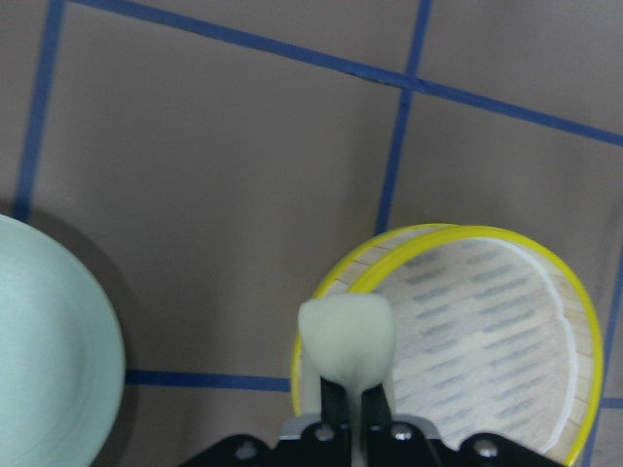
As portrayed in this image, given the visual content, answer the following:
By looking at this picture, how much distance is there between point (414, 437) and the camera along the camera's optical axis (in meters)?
0.11

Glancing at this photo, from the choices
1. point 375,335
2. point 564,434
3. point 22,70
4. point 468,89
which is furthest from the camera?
point 468,89

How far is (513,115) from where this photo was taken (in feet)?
1.22

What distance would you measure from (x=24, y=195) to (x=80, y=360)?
0.11 metres

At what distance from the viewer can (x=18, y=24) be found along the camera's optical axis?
10.90 inches

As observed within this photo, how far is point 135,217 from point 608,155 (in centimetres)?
39.7

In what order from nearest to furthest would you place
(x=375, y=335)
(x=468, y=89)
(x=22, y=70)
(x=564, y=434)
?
(x=375, y=335), (x=22, y=70), (x=564, y=434), (x=468, y=89)

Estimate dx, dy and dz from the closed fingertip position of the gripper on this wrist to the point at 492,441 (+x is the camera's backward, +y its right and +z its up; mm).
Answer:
(54, 30, 9)

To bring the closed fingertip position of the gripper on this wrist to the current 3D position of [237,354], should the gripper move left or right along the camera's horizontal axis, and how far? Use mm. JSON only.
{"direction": "left", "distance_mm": 68}

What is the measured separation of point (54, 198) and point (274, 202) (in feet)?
0.47

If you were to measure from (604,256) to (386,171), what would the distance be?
0.735ft

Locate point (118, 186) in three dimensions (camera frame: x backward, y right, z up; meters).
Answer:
(-0.296, -0.130, 0.031)

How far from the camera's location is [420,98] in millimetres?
349

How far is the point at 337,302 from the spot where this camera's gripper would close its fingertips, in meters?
0.03

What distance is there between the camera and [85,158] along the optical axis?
290 mm

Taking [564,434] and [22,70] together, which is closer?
[22,70]

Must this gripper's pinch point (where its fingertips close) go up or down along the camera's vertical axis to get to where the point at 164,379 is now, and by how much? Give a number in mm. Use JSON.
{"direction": "down", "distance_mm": 43}

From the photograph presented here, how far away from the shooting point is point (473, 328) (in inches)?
12.70

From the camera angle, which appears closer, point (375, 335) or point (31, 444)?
point (375, 335)

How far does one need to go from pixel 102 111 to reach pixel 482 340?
0.30 meters

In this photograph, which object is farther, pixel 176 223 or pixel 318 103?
pixel 318 103

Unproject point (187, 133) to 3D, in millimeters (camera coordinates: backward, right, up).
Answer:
(-306, -87, 67)

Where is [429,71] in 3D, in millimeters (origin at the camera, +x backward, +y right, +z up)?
(-350, 89, 125)

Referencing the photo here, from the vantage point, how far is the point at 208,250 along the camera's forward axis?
313 millimetres

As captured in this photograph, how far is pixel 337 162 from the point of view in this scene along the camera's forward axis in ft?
1.10

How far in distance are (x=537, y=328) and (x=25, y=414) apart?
13.90 inches

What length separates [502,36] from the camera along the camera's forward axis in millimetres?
365
